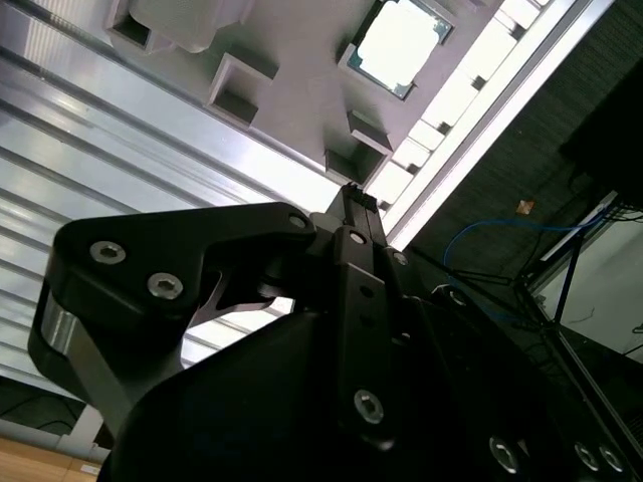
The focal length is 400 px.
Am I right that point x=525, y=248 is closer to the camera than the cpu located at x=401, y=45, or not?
No.

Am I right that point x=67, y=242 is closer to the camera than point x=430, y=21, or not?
Yes.

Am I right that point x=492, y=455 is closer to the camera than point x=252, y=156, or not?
Yes.

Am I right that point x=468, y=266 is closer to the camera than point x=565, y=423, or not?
No.

